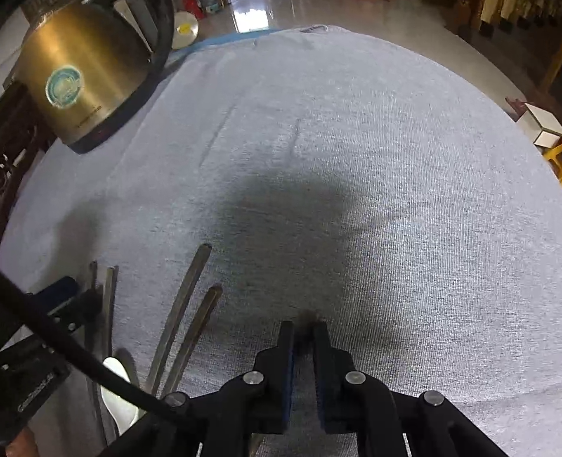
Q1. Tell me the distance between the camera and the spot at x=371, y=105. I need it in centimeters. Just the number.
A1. 18.5

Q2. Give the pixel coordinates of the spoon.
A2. x=121, y=409

